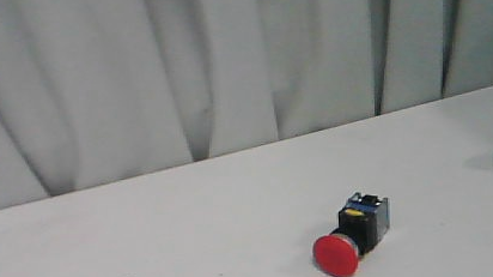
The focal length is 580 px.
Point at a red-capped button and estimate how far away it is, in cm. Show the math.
Location: (334, 252)
Edges: (314, 255), (358, 255)
Span in pixels = 358 - 314 = 44 px
Real span ~ 3.7 cm
Distance from the camera = focal length * real span / span in pixels = 580 * 3.7 / 44 = 48.8 cm
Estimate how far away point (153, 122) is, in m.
0.629
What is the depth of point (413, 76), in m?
0.670
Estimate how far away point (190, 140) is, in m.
0.667
